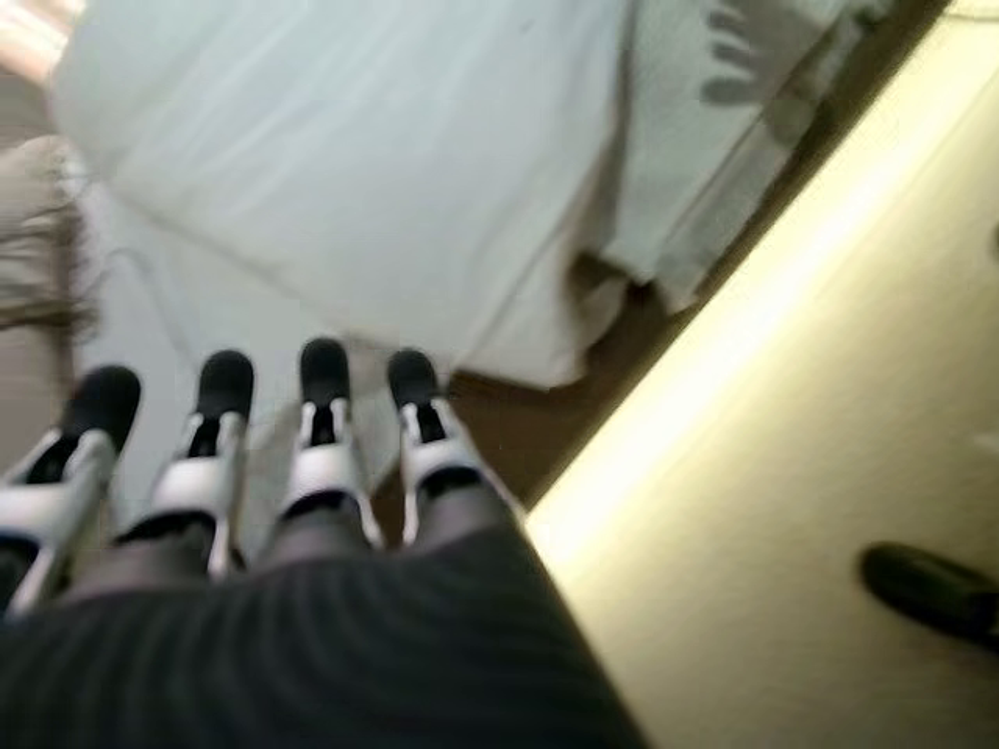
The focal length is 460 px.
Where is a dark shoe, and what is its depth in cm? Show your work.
Pixel: (937, 590)
Opposite edges: (922, 623), (946, 557)
Size in pixels = sqrt((946 - 922)^2 + (623 - 557)^2) = 70 px
True size ≈ 7.4 cm
Distance from the camera = focal length * true size / size in pixels = 460 * 7.4 / 70 = 48.6 cm
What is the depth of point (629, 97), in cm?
42.4
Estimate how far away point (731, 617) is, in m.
0.56
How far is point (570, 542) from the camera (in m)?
0.56
